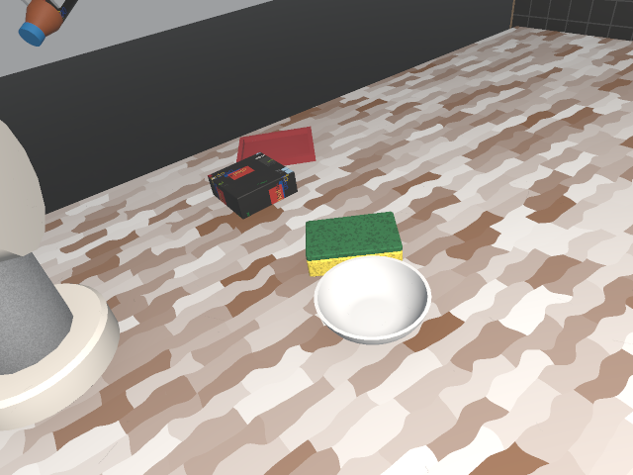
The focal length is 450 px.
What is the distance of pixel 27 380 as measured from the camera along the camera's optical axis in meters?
0.332

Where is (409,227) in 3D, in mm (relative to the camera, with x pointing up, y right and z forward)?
(11, 99, 478)

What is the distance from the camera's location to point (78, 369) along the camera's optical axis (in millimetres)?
345

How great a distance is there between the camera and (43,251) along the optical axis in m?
0.528

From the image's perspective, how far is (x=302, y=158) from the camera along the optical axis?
0.616 meters

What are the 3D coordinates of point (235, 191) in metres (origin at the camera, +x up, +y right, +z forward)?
(0.054, -0.095, 0.523)

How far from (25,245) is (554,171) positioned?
1.748ft

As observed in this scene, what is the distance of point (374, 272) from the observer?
406 millimetres

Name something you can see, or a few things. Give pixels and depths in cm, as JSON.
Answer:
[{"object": "tray", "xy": [280, 145], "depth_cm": 66.4}, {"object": "bowl", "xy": [372, 299], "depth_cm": 39.7}, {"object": "box", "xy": [252, 184], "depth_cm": 53.1}, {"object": "sponge", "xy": [350, 239], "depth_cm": 43.0}]

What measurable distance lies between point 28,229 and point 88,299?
10.7cm

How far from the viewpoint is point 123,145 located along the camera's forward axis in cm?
234.1

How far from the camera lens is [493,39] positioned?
3.068 feet

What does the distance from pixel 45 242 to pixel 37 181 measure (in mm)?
241

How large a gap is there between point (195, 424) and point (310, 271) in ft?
0.554

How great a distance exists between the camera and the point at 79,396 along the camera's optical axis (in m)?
0.352
